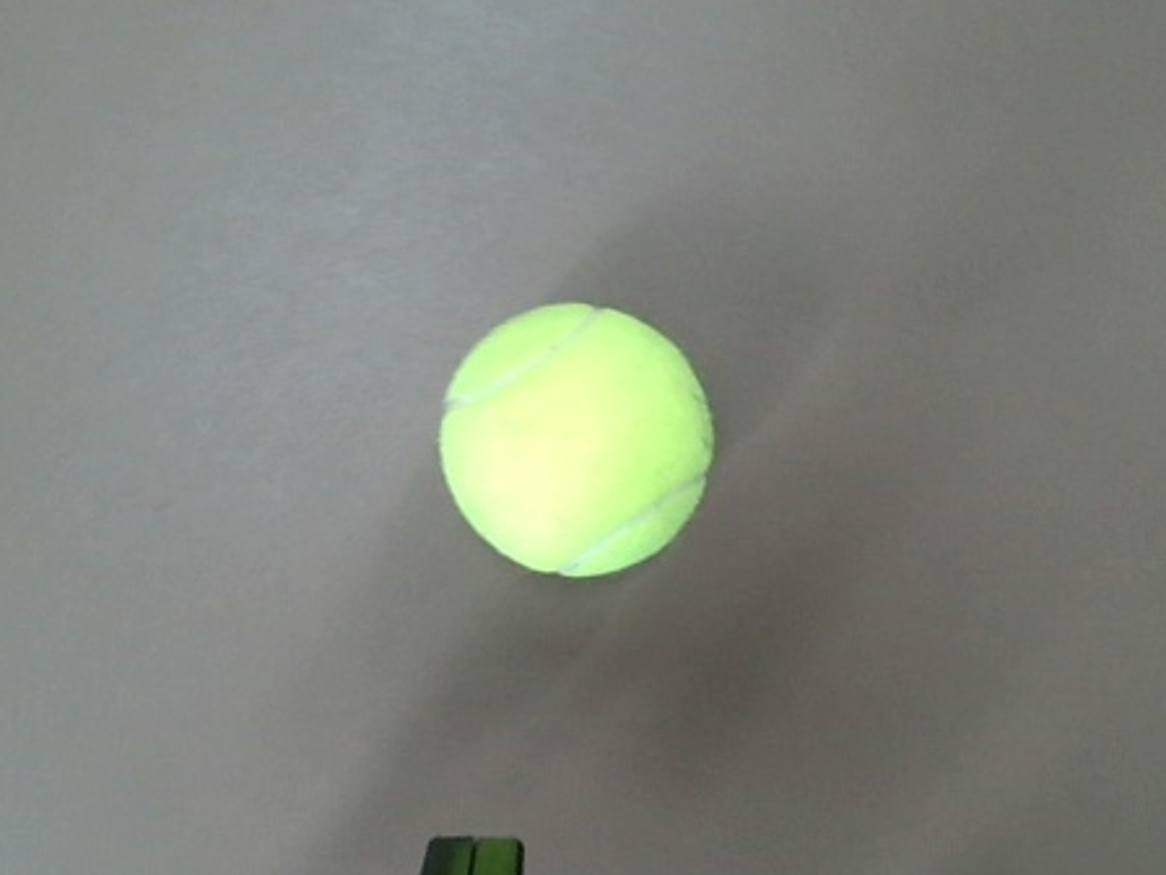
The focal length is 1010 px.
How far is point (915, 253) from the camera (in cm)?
26.7
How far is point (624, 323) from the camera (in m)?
0.232
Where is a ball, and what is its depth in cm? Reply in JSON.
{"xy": [575, 440], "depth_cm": 22.5}
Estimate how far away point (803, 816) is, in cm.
28.8
